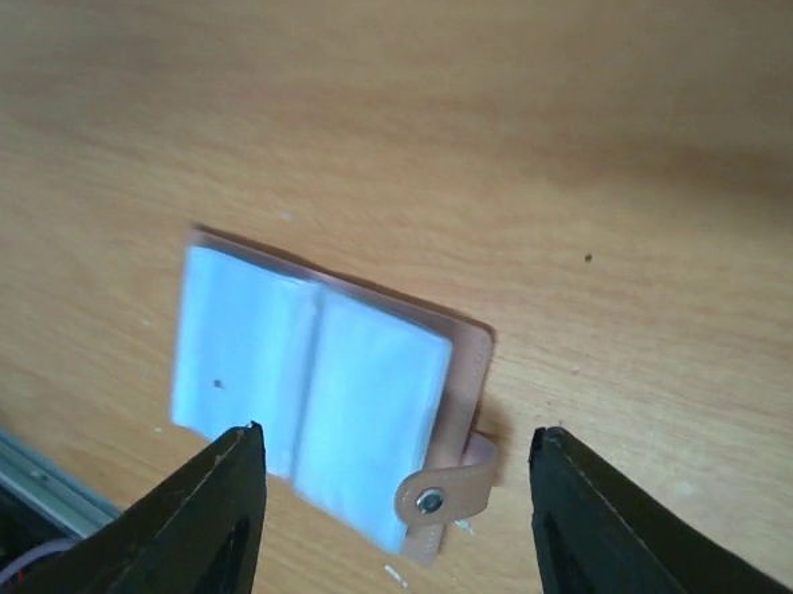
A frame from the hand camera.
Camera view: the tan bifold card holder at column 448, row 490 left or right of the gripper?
right
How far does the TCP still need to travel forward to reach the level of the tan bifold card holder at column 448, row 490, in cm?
5.6 cm
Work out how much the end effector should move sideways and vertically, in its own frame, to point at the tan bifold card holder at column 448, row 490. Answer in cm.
right by 1.7 cm, down by 7.2 cm
